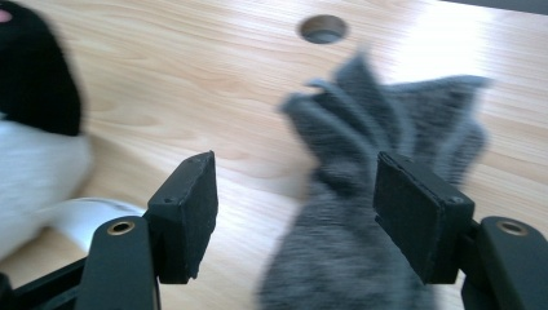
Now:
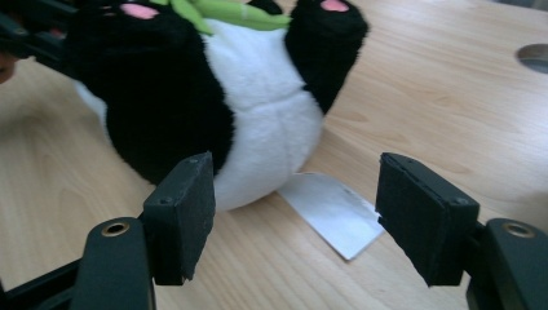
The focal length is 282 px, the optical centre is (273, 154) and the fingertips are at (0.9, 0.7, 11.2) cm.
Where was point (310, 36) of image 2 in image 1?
out of view
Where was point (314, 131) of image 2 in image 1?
[50, 158]
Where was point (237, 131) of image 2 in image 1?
out of view
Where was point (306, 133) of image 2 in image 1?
[32, 165]
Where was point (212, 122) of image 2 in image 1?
out of view
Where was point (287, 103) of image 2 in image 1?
out of view
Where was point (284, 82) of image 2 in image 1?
out of view
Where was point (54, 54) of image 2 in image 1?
out of view
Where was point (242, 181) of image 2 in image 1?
out of view
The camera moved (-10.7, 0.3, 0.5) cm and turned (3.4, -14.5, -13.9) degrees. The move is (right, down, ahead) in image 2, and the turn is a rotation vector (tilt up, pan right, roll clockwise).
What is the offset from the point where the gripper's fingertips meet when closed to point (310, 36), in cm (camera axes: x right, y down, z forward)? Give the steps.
Match in image 1: out of view, so can't triangulate
Depth ≈ 15.1 cm
Right of the camera = (x - centre x) × depth / focal length = (310 - 273) × 15.1 / 282 = 2.0 cm
Down from the camera = (y - centre y) × depth / focal length = (36 - 154) × 15.1 / 282 = -6.3 cm
Offset = (right, down, depth) - fingertips = (2.0, -6.3, 15.1) - (0.9, 0.7, 11.2) = (1.1, -7.0, 3.9) cm
Would closing now pinch that exact spot? no
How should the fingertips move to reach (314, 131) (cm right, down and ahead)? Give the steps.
Match in image 1: (50, 158)
Lens distortion: small
Corrected for the turn = (50, 158) rotated by (-3.4, 14.5, 13.9) degrees = (151, 135)
Disparity in x = 151 - 314 = -163 px
Pixels from centre = 151 - 273 = -122 px
Depth = (focal length × move right - pixels from centre × move ahead) / disparity = (282 × (-10.7) - (-122) × 0.5) / (-163) = (-3017.4 - (-61)) / (-163) = -2956.4 / (-163) = 18.1 cm
Right of the camera = (x - centre x) × depth / focal length = (314 - 273) × 18.1 / 282 = 2.6 cm
Down from the camera = (y - centre y) × depth / focal length = (131 - 154) × 18.1 / 282 = -1.5 cm
Offset = (right, down, depth) - fingertips = (2.6, -1.5, 18.1) - (0.9, 0.7, 11.2) = (1.7, -2.2, 6.9) cm
Would closing now pinch that exact spot? no
